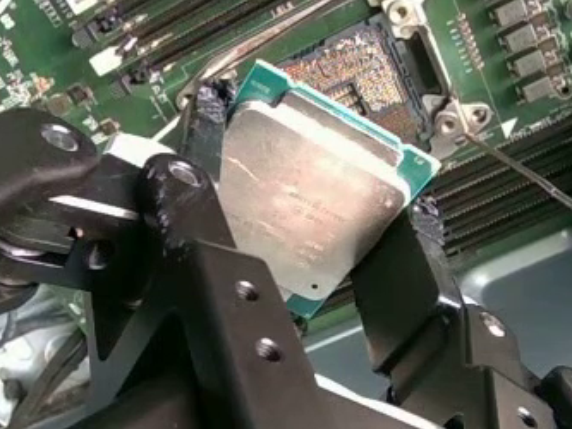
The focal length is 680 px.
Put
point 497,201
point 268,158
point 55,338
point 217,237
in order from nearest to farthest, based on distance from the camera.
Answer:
point 217,237 < point 268,158 < point 497,201 < point 55,338

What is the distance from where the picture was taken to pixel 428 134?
10.18 inches

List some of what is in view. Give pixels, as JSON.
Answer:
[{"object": "thin silver wire locking lever", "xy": [536, 182]}]

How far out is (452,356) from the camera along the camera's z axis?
11.6cm

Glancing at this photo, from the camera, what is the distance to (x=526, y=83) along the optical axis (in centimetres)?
25.0

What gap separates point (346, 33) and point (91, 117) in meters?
0.099

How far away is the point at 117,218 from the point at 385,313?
59mm

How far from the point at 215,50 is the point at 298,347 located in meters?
0.177

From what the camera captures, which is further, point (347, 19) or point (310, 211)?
point (347, 19)

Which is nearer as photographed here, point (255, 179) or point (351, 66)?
point (255, 179)

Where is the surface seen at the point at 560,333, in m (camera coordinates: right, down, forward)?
(0.098, 0.043, 0.247)

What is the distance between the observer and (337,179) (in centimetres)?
14.2

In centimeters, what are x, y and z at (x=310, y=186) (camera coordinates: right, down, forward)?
(0.5, -0.6, 14.3)

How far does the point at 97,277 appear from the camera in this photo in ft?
0.372

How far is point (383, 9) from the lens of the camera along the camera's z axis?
238 mm

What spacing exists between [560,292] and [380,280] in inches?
5.75

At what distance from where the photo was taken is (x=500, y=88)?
255 millimetres

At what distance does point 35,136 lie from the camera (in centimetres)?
10.1
